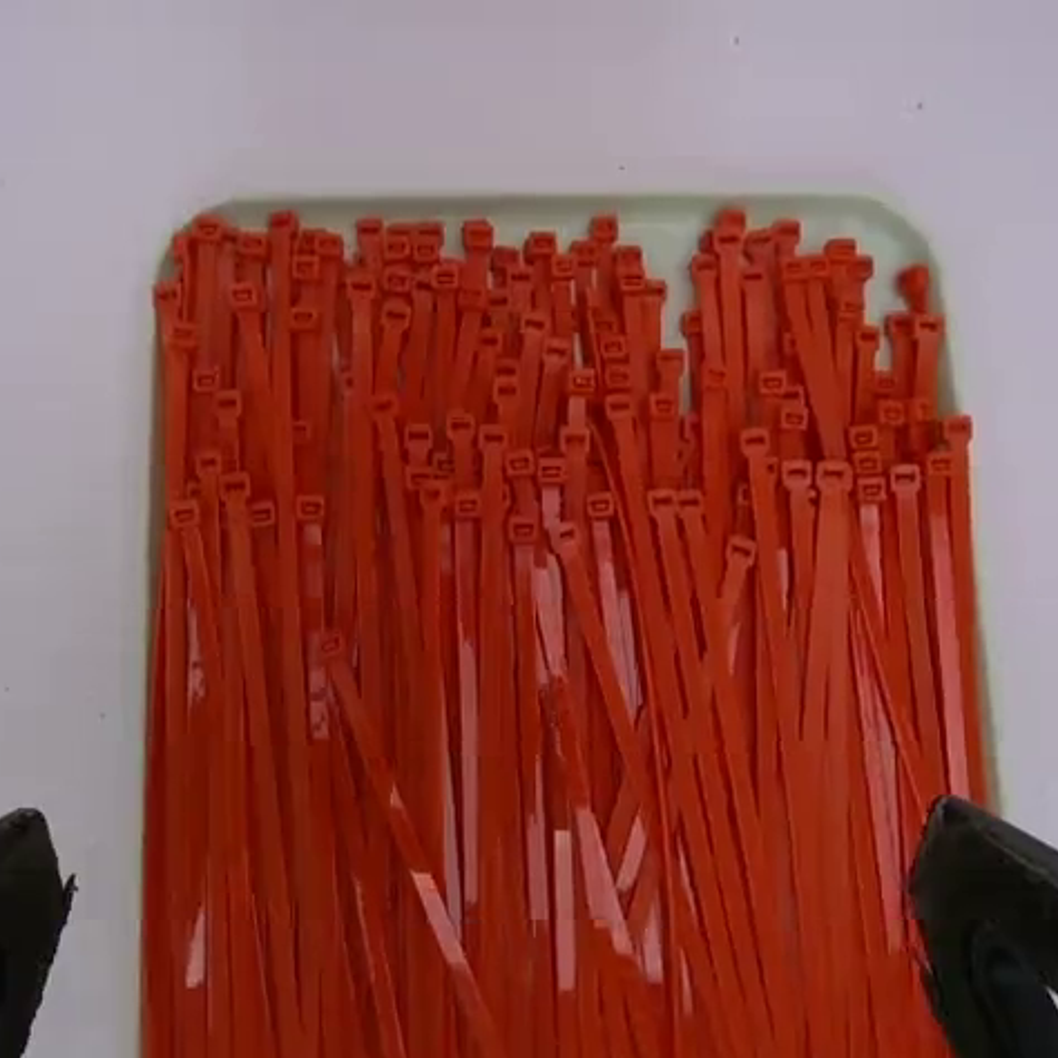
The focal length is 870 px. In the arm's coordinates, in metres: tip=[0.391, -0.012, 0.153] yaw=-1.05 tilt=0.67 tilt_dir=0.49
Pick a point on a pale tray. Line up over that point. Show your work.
Pale tray: pixel (668, 210)
Going straight down, the gripper lands at: (473, 770)
Offset right in the image ~ 0.068 m
Offset up in the image ~ 0.185 m
Image right, in the arm's axes = (cos(yaw), sin(yaw)) = (cos(-1.05), sin(-1.05)) = (0.498, -0.867)
Image up, in the arm's axes = (-sin(yaw), cos(yaw)) = (0.867, 0.498)
Move = offset right * image right + offset up * image up = 0.068 * (0.498, -0.867) + 0.185 * (0.867, 0.498) = (0.194, 0.033) m
Goal = tip + move = (0.391, -0.012) + (0.194, 0.033) = (0.585, 0.021) m
Length of the move = sqrt(0.194**2 + 0.033**2) = 0.197 m
Lined up before the move (within 0.02 m)? 0.197 >= 0.02, so no
